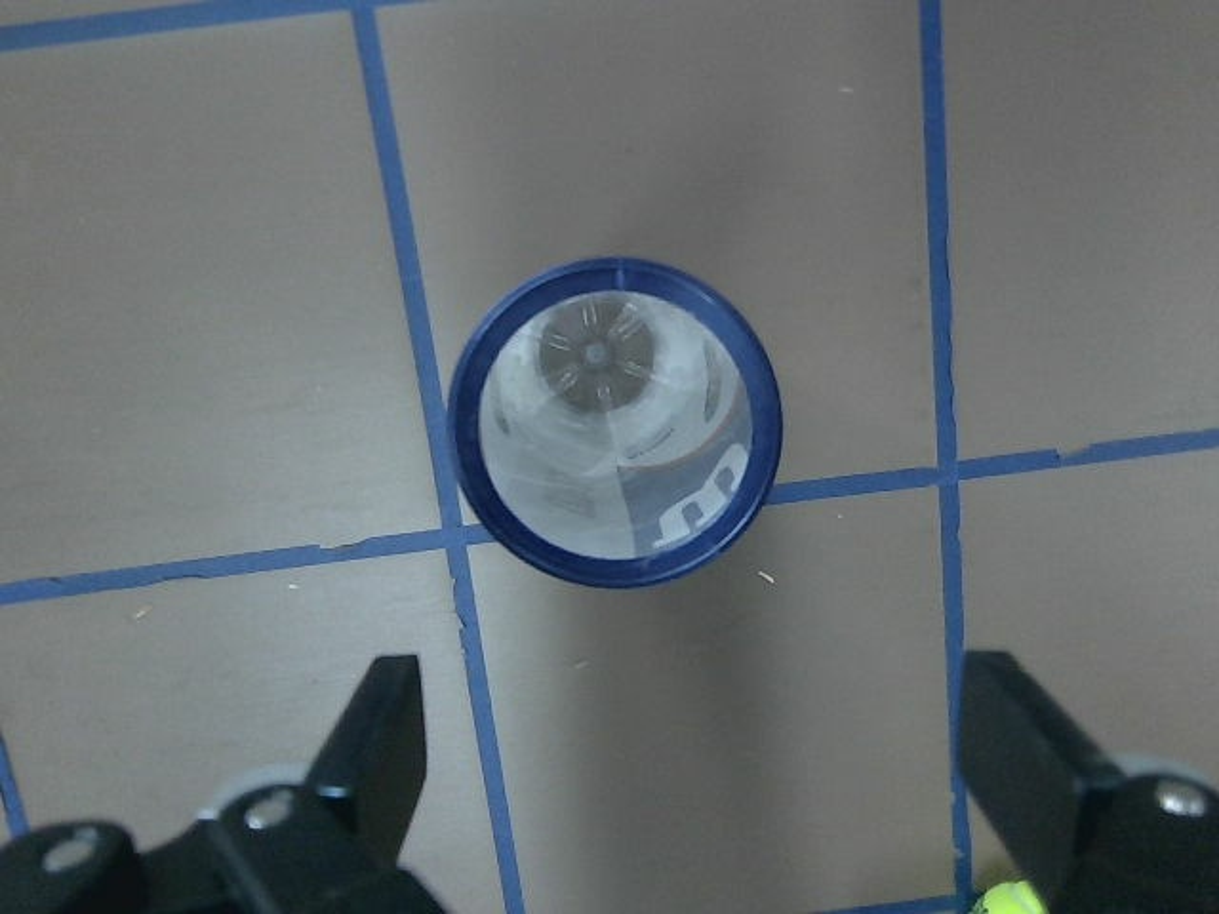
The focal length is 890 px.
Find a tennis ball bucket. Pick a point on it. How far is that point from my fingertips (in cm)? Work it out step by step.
Where the fingertips would meet: pixel (689, 669), depth ≈ 15.9 cm
Tennis ball bucket: pixel (560, 391), depth ≈ 39.4 cm
Ahead = object depth - fingertip depth = 39.4 - 15.9 = 23.5 cm
Right of the fingertips ≈ -4.0 cm
Down from the fingertips ≈ -6.6 cm
Total distance = √(ahead² + right² + down²) = √(23.5² + (-4.0)² + (-6.6)²) = 24.7 cm
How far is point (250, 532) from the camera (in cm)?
40.2
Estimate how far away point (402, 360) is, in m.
0.39
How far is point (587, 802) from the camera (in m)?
0.45
